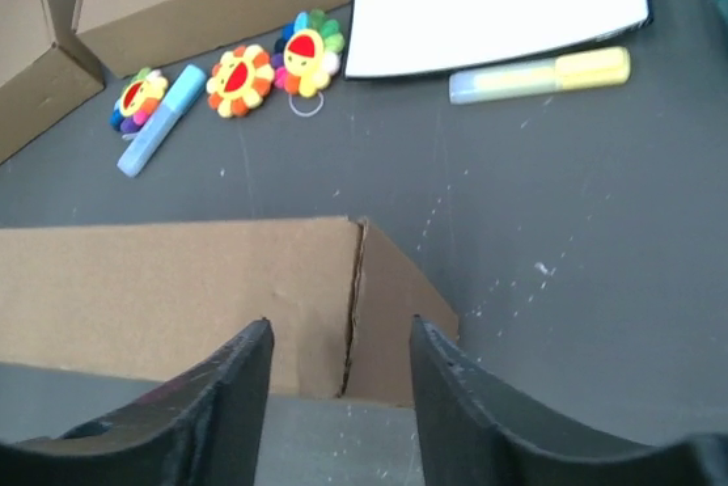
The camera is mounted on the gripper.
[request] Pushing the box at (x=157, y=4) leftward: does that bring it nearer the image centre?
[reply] no
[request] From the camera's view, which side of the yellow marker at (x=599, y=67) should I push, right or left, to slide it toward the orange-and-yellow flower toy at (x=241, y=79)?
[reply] right
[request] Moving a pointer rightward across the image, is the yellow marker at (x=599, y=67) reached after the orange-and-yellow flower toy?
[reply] yes
